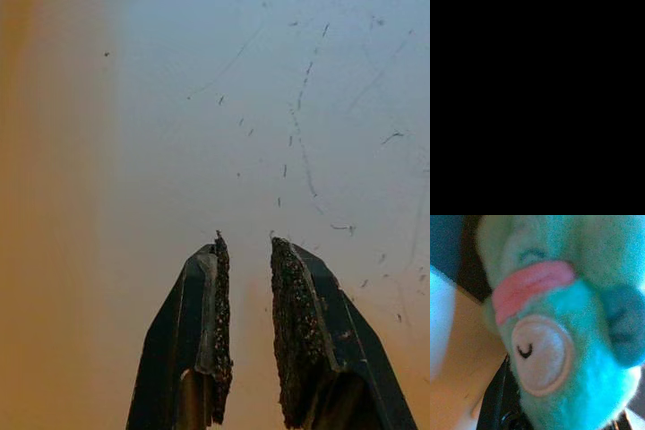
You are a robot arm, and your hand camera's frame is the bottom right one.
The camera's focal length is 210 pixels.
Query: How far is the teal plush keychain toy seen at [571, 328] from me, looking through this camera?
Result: 5.5 centimetres.
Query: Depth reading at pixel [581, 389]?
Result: 5.4 centimetres.
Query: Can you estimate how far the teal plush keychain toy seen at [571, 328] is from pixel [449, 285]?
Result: 4.8 centimetres.
